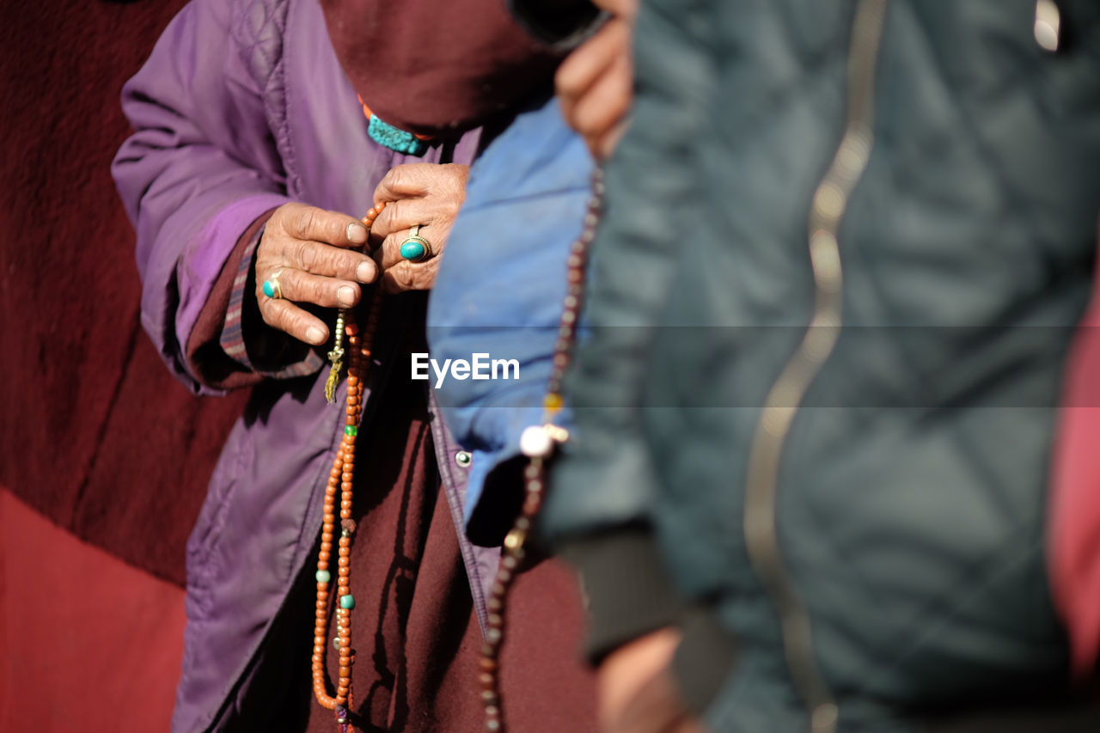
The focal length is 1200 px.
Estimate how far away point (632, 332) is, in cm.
53.8
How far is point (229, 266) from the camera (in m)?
0.894
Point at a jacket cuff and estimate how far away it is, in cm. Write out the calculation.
Pixel: (242, 328)
Endpoints: (244, 231), (248, 385)
Span in the image = √((248 − 244)² + (385 − 231)²) = 154 px
True span ≈ 11.6 cm
Depth = focal length × true span / span in the image = 1200 × 11.6 / 154 = 90.4 cm
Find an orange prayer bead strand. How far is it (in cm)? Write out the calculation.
Pixel: (345, 520)
Endpoints: (337, 722), (368, 211)
Span in the image = √((368 − 337)² + (722 − 211)²) = 512 px
True span ≈ 37.6 cm
Depth = focal length × true span / span in the image = 1200 × 37.6 / 512 = 88.1 cm
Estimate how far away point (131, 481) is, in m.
1.204
